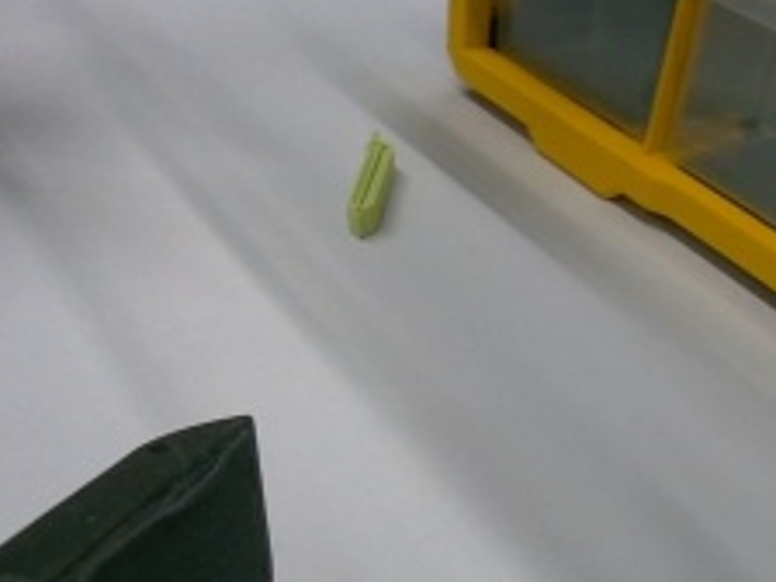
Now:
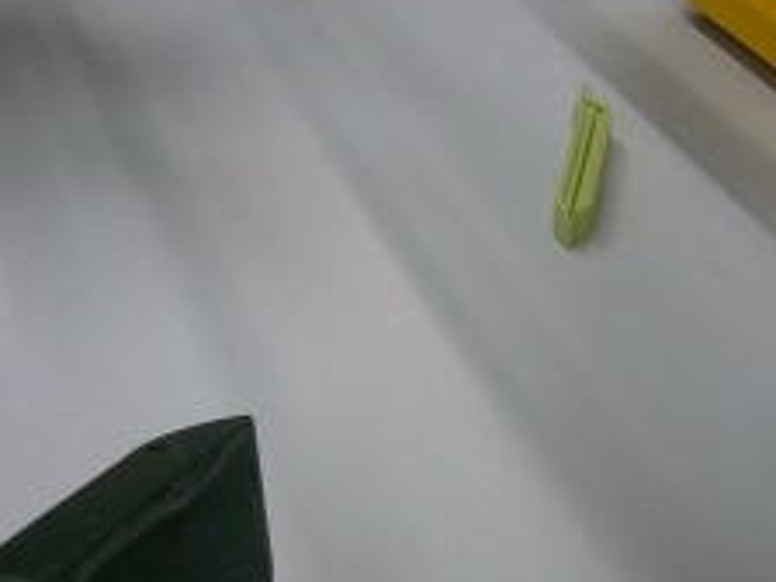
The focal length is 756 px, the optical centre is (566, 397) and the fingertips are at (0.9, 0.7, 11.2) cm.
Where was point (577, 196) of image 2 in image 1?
[364, 199]
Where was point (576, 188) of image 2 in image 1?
[364, 195]
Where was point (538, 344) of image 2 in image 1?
[346, 308]
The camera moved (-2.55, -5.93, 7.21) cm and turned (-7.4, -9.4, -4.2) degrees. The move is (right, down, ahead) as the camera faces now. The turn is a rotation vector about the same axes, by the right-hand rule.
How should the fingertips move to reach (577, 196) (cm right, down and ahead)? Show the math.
Match in image 1: (364, 199)
Lens distortion: small
With the camera's turn undone = (364, 199) rotated by (7.4, 9.4, 4.2) degrees = (505, 88)
Parallax in y = 88 - 196 = -108 px
Pixels from centre = 88 - 397 = -309 px
Depth = (focal length · move down - pixels from centre · move ahead) / parallax = (756 · (-5.93) - (-309) · 7.21) / (-108) = (-4483.08 - (-2227.89)) / (-108) = -2255.19 / (-108) = 20.9 cm
Right of the camera = (x - centre x) · depth / focal length = (577 - 566) · 20.9 / 756 = 0.3 cm
Down from the camera = (y - centre y) · depth / focal length = (196 - 397) · 20.9 / 756 = -5.6 cm
From the fingertips = (right, down, depth) - fingertips = (0.3, -5.6, 20.9) - (0.9, 0.7, 11.2) = (-0.6, -6.3, 9.7) cm
Is that point where the fingertips would close? no
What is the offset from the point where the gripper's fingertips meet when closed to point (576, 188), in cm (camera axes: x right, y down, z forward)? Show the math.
Match in image 1: (364, 195)
Lens distortion: small
With the camera's turn undone = (364, 195) rotated by (7.4, 9.4, 4.2) degrees = (505, 83)
Parallax in y = 83 - 188 = -105 px
Pixels from centre = 83 - 397 = -314 px
Depth = (focal length · move down - pixels from centre · move ahead) / parallax = (756 · (-5.93) - (-314) · 7.21) / (-105) = (-4483.08 - (-2263.94)) / (-105) = -2219.14 / (-105) = 21.1 cm
Right of the camera = (x - centre x) · depth / focal length = (576 - 566) · 21.1 / 756 = 0.3 cm
Down from the camera = (y - centre y) · depth / focal length = (188 - 397) · 21.1 / 756 = -5.8 cm
From the fingertips = (right, down, depth) - fingertips = (0.3, -5.8, 21.1) - (0.9, 0.7, 11.2) = (-0.6, -6.5, 9.9) cm
Is that point where the fingertips would close? no
